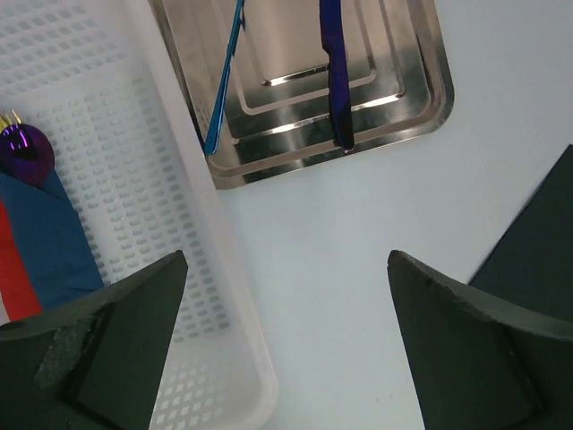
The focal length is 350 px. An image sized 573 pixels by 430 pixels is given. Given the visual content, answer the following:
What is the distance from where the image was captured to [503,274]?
1.159 ft

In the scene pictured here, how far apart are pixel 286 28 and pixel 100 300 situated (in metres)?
0.312

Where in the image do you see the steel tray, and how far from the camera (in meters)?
(443, 90), 0.333 meters

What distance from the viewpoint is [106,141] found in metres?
0.326

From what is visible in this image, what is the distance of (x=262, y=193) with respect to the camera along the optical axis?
34.1cm

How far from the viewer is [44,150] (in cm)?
31.0

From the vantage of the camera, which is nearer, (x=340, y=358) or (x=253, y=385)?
(x=253, y=385)

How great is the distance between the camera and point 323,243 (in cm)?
34.7

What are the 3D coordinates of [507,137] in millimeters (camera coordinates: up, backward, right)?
(79, -342, 214)

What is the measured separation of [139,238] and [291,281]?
0.154 meters

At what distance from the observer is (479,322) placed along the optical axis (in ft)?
0.260

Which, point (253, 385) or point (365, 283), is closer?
point (253, 385)

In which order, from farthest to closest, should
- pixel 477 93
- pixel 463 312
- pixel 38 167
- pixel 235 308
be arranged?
pixel 477 93, pixel 38 167, pixel 235 308, pixel 463 312

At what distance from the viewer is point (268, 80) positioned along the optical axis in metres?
0.331

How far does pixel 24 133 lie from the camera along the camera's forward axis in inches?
11.83

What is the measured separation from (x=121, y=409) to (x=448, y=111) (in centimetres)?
34.6

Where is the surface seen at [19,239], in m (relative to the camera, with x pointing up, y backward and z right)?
(-0.018, -0.293, -0.229)

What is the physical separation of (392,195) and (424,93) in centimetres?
10.2
